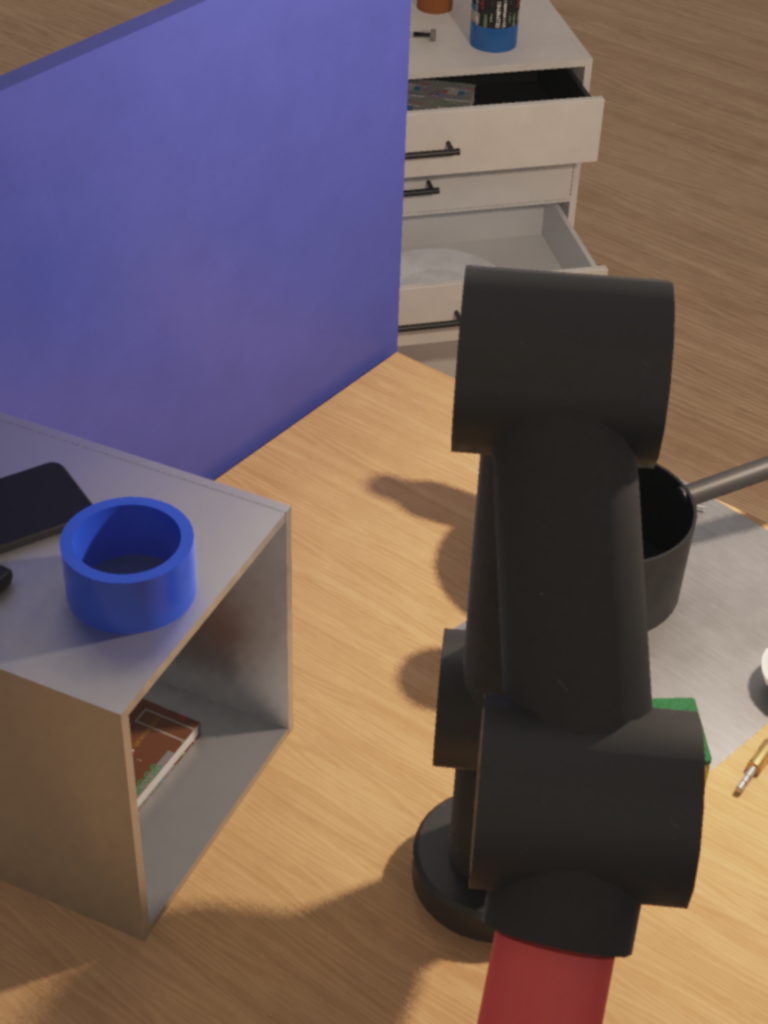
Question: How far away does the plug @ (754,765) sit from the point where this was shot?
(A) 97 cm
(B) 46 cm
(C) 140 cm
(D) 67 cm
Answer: C

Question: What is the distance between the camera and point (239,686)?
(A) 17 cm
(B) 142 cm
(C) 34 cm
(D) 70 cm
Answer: B

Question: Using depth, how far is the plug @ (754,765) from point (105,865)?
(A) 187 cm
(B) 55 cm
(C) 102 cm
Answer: B

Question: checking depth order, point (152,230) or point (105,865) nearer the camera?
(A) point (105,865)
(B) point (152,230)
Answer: A

